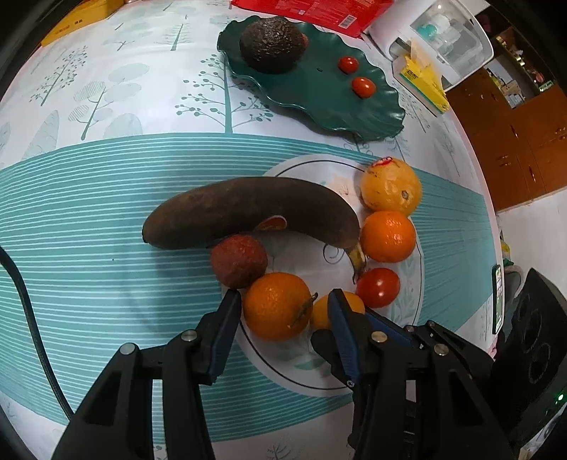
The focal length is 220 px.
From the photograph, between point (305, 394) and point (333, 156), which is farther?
point (333, 156)

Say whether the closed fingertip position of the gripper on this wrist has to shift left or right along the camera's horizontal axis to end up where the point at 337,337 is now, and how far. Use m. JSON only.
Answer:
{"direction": "right", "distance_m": 0.027}

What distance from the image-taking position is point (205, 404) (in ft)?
0.348

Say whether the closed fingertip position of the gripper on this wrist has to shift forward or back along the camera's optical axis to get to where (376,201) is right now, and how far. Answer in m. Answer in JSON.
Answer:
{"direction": "forward", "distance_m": 0.023}

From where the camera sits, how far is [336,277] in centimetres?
15.8

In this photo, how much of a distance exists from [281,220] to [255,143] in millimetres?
75

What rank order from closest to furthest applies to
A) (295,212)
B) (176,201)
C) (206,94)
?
(176,201)
(295,212)
(206,94)

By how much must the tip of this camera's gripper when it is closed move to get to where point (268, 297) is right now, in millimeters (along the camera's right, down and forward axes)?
(-6, -7, -27)

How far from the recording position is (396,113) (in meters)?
0.213

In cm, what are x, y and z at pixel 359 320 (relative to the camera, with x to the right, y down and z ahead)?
(3.5, 3.6, 8.8)

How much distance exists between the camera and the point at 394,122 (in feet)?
0.669

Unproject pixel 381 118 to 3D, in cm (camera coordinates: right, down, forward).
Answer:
(11.7, -14.4, 20.9)

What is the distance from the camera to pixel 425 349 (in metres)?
0.113

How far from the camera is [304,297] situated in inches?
4.35

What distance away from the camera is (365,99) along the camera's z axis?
8.61 inches

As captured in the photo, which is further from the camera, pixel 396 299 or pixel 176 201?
pixel 396 299

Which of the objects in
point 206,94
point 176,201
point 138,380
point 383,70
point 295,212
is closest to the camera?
point 138,380

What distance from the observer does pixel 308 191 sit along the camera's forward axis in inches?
4.98

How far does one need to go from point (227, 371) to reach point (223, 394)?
0.019 metres

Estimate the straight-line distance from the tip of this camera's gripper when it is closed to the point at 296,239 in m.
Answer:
0.043

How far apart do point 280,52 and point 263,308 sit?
20.6cm

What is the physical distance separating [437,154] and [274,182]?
13.10 inches

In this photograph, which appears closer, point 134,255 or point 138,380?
point 138,380

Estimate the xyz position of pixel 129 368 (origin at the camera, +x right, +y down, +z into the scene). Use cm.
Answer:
(-5.5, 4.6, 5.3)

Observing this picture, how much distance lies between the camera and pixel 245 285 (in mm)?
114

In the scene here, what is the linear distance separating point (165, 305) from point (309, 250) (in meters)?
0.103

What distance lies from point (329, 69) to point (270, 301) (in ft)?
0.909
